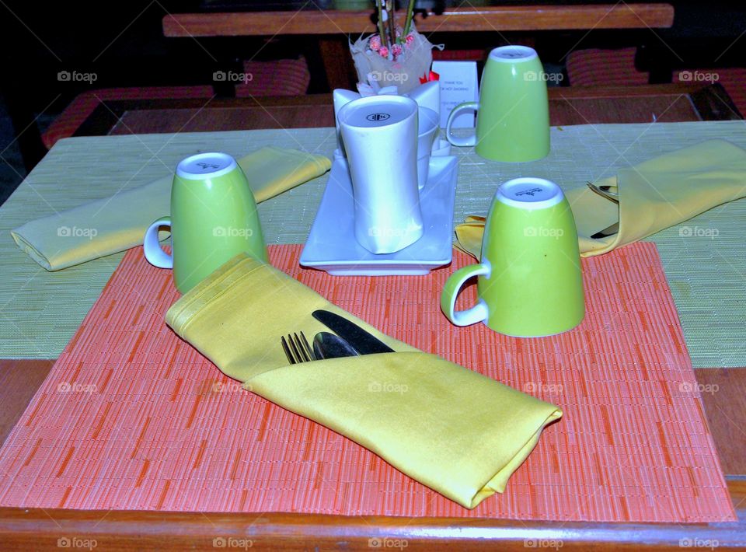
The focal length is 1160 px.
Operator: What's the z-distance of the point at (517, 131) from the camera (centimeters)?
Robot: 99.7 centimeters
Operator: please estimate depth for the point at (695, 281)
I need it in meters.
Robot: 0.822 meters
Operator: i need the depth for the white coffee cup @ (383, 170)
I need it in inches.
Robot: 31.9 inches
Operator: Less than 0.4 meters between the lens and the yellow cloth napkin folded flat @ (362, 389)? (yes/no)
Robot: No
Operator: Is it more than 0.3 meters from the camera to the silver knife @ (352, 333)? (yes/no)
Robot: Yes
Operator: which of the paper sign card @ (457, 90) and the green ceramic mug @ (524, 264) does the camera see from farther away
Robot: The paper sign card
